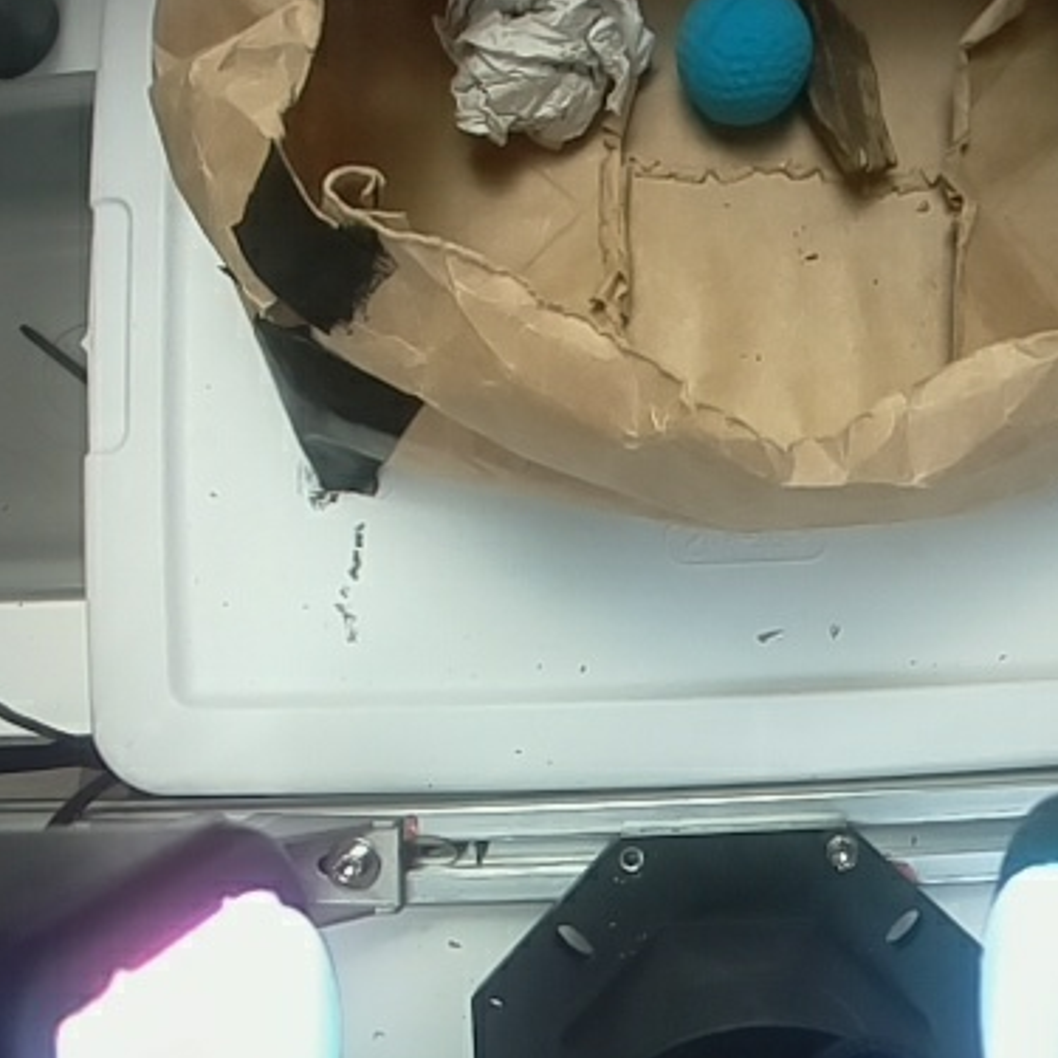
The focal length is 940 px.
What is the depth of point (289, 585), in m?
0.29
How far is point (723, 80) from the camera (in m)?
0.27
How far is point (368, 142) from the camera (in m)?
0.30
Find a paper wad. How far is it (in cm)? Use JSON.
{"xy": [540, 32], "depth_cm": 25.8}
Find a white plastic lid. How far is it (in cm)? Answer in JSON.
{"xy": [754, 630], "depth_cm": 28.9}
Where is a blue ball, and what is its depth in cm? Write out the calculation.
Pixel: (743, 55)
Endpoints: (678, 53), (813, 53)
Size in the image = 813 − 678 = 135 px
Actual size ≈ 4.0 cm
Depth = focal length × actual size ÷ size in the image = 940 × 4.0 ÷ 135 = 27.9 cm
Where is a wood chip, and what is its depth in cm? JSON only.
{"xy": [844, 102], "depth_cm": 27.9}
